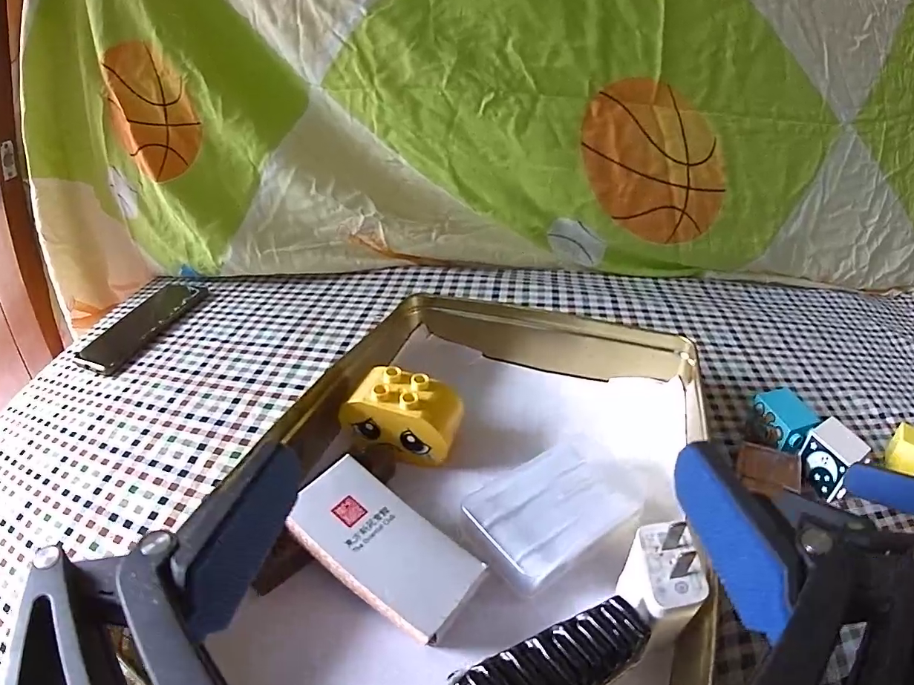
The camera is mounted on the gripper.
With the origin at the yellow toy brick seen at x=400, y=415 and x increasing to the left in the image, is the white charger plug's x coordinate negative or positive?
Answer: negative
If the white charger plug had been mistakenly moved to exactly where the yellow toy brick seen at x=400, y=415 is, which way would it need to go back in the image, right or left?
Answer: right
Which vertical line of a 3x3 composition grid lies farther from the gold tin box seen at x=692, y=403: right or left?
Answer: left
If pixel size alone were used to judge real size, would that method overestimate or underestimate the yellow toy brick seen at x=400, y=415 relative to the white charger plug?
Answer: underestimate
Rotate this image 180 degrees: would the yellow toy brick seen at x=400, y=415 then appear higher than the white charger plug?
Answer: no
